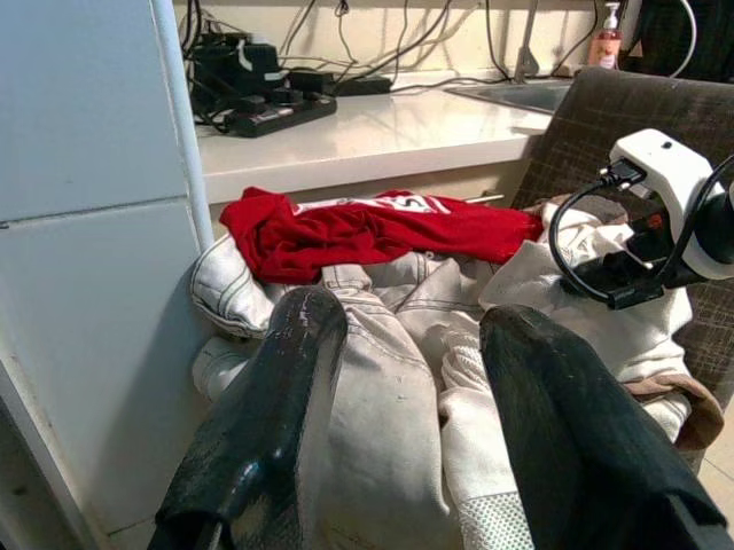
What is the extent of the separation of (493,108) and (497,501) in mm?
777

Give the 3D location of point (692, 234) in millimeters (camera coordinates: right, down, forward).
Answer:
(212, -28, 307)

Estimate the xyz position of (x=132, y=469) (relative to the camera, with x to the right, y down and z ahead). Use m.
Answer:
(-0.201, 0.162, 0.387)

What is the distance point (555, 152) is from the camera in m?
0.68

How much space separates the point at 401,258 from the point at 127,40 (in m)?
0.26

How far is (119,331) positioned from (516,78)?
1.10 metres

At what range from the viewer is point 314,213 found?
0.40 m

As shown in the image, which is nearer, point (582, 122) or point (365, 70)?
point (582, 122)

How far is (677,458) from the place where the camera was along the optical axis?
6.0cm

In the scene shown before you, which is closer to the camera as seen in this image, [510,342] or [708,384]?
[510,342]

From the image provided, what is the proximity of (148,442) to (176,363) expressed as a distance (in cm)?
8.3

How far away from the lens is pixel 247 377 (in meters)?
0.07

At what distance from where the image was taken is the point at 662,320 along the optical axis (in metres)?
0.34

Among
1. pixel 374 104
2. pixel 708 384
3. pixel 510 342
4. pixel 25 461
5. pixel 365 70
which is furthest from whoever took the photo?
pixel 365 70

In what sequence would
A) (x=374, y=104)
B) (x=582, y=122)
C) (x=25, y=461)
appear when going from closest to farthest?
(x=25, y=461) → (x=582, y=122) → (x=374, y=104)

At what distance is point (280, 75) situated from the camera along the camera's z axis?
0.79m

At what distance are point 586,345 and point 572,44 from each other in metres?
1.33

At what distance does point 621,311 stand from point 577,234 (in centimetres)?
9.2

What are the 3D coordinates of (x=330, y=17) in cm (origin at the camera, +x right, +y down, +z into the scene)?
(-8.8, -54.4, 97.2)

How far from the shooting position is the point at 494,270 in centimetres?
42.9

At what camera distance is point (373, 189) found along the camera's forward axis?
65.3 centimetres

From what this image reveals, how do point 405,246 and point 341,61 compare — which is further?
point 341,61

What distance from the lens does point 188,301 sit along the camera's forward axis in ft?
1.10
